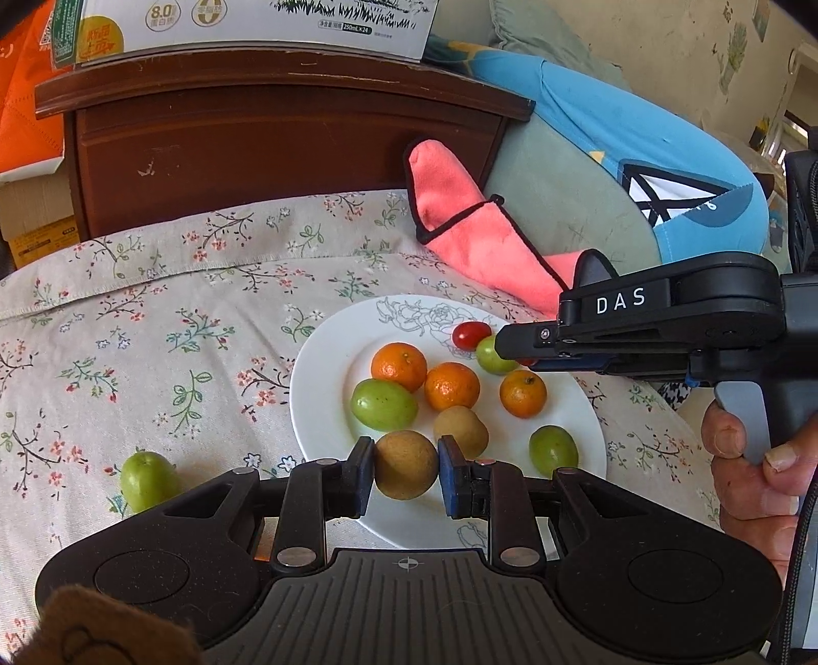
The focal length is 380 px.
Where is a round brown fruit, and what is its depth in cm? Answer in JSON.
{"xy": [406, 470], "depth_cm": 13.2}
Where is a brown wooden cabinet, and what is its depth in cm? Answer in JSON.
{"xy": [281, 148], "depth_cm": 29.2}
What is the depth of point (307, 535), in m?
0.067
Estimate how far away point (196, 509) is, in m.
0.074
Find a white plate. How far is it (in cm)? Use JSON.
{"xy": [327, 358], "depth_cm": 23.3}
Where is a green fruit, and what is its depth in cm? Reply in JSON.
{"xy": [145, 481], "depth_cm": 13.3}
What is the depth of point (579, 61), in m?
0.610
